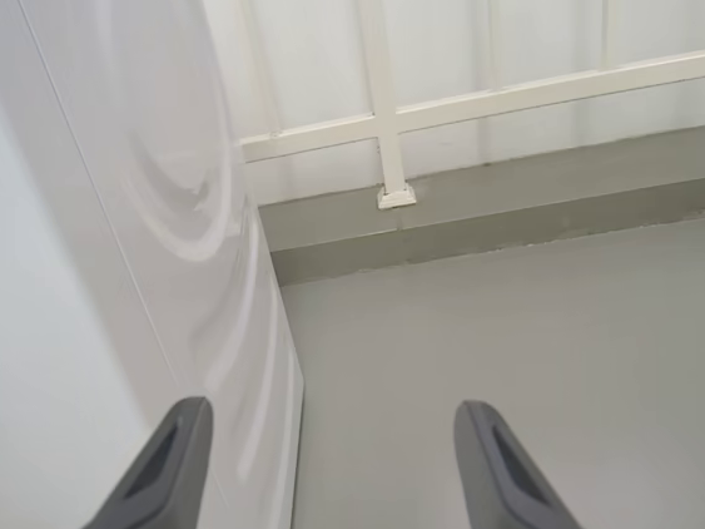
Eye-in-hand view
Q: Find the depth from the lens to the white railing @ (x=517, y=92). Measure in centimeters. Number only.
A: 100.9
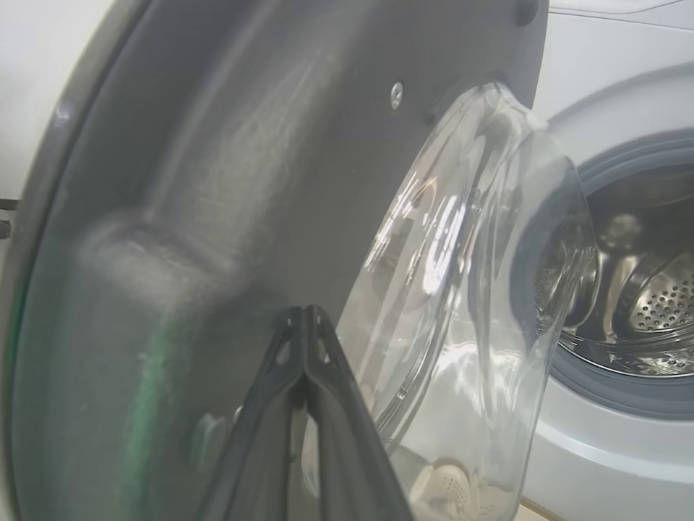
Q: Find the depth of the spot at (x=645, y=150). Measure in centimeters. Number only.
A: 36.3
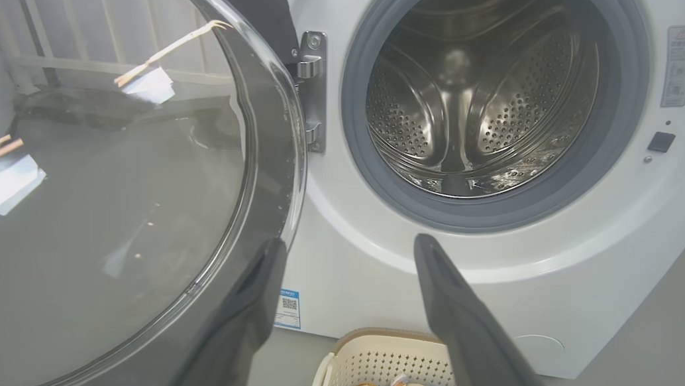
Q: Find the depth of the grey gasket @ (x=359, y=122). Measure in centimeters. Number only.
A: 37.3
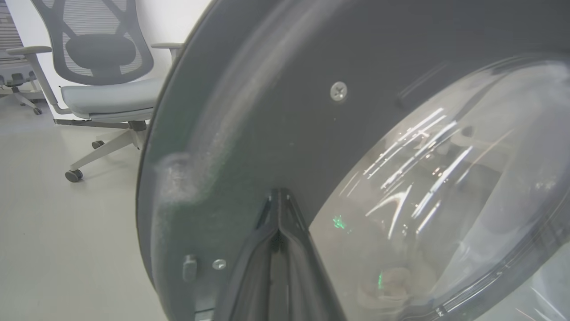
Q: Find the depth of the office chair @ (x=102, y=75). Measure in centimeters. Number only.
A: 109.4
